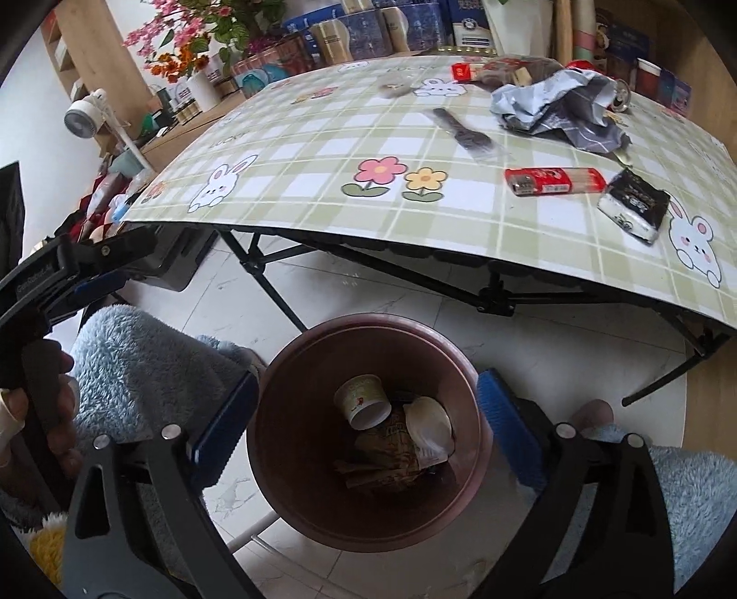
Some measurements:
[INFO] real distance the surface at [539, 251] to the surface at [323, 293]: 68.7 centimetres.
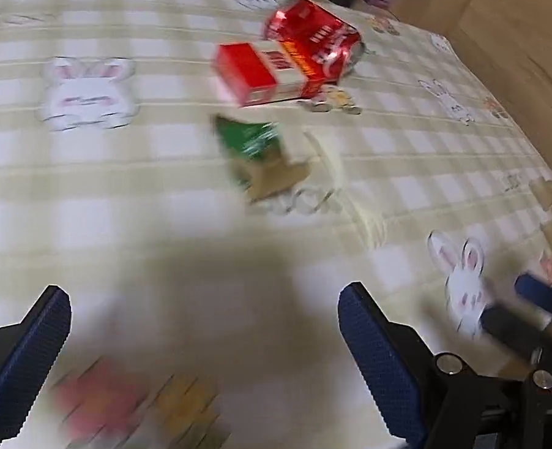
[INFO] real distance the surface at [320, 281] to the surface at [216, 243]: 6.9 centimetres.
